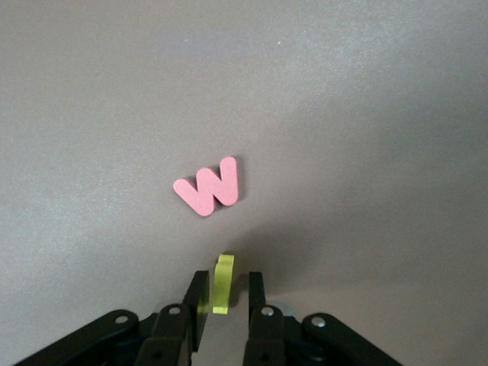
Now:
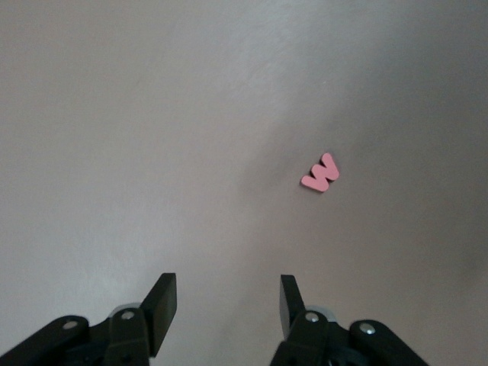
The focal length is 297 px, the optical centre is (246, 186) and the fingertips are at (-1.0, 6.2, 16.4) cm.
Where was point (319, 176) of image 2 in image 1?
[204, 190]
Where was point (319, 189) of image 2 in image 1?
[197, 210]
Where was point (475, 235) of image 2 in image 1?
out of view
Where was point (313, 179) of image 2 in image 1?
[193, 190]
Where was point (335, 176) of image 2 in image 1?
[230, 200]
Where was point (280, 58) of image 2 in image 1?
out of view
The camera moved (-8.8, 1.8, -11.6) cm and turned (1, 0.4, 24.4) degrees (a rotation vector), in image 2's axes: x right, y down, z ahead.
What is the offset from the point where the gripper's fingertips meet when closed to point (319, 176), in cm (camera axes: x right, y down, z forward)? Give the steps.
Match in image 1: (204, 190)
Lens distortion: small
With the camera's turn undone = (204, 190) rotated by (-1, -0.4, -24.4) degrees = (208, 213)
Disparity in x = 208 - 319 = -111 px
Pixels from centre = 208 - 246 = -38 px
Depth = (focal length * move right - pixels from centre * move ahead) / disparity = (297 * (-8.8) - (-38) * (-11.6)) / (-111) = (-2613.6 - 440.8) / (-111) = -3054.4 / (-111) = 27.5 cm
Right of the camera = (x - centre x) * depth / focal length = (319 - 246) * 27.5 / 297 = 6.8 cm
Down from the camera = (y - centre y) * depth / focal length = (176 - 186) * 27.5 / 297 = -0.9 cm
From the fingertips = (right, down, depth) - fingertips = (6.8, -0.9, 27.5) - (-1.0, 6.2, 16.4) = (7.8, -7.1, 11.1) cm
Between the fingers? no
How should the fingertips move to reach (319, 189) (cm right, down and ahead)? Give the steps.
Match in image 1: (197, 210)
Lens distortion: small
With the camera's turn undone = (197, 210) rotated by (-1, -0.4, -24.4) degrees = (210, 234)
Disparity in x = 210 - 319 = -109 px
Pixels from centre = 210 - 246 = -36 px
Depth = (focal length * move right - pixels from centre * move ahead) / disparity = (297 * (-8.8) - (-36) * (-11.6)) / (-109) = (-2613.6 - 417.6) / (-109) = -3031.2 / (-109) = 27.8 cm
Right of the camera = (x - centre x) * depth / focal length = (319 - 246) * 27.8 / 297 = 6.8 cm
Down from the camera = (y - centre y) * depth / focal length = (189 - 186) * 27.8 / 297 = 0.3 cm
From the fingertips = (right, down, depth) - fingertips = (6.8, 0.3, 27.8) - (-1.0, 6.2, 16.4) = (7.8, -5.9, 11.4) cm
Between the fingers? no
